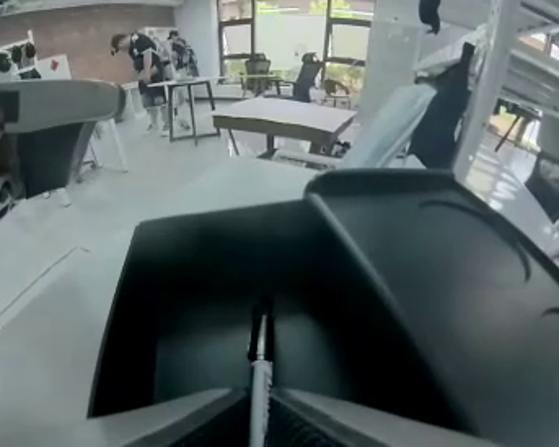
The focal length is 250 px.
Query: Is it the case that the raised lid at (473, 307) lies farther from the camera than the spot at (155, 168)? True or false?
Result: False.
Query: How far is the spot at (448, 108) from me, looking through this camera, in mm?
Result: 359 mm.
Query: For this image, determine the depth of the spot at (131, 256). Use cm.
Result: 12.2 cm.
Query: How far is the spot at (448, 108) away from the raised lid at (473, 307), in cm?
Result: 40.3 cm.
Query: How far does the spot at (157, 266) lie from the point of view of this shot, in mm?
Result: 150 mm.
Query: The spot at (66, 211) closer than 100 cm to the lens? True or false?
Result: False.
